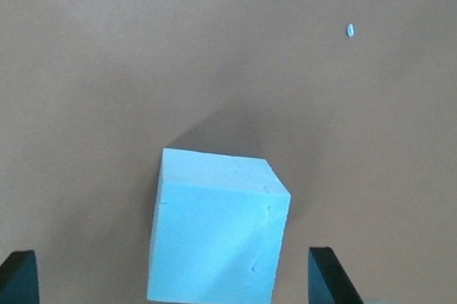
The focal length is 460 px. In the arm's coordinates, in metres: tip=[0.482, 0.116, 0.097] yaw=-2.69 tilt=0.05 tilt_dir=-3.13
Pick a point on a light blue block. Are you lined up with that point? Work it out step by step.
Light blue block: at (220, 215)
Spot straight below the gripper: (174, 206)
Error right in the picture ~ 0.021 m
Error up in the picture ~ -0.006 m
Picture right, in the arm's axes = (cos(yaw), sin(yaw)) = (cos(-2.69), sin(-2.69)) = (-0.900, -0.436)
Picture up, in the arm's axes = (-sin(yaw), cos(yaw)) = (0.436, -0.900)
Move = error right * picture right + error up * picture up = 0.021 * (-0.900, -0.436) + (-0.006) * (0.436, -0.900) = (-0.022, -0.004) m
Goal = tip + move = (0.482, 0.116) + (-0.022, -0.004) = (0.460, 0.112) m
Distance to move = sqrt((-0.022)**2 + (-0.004)**2) = 0.022 m
Lined up (within 0.02 m)? 0.022 >= 0.02, so no
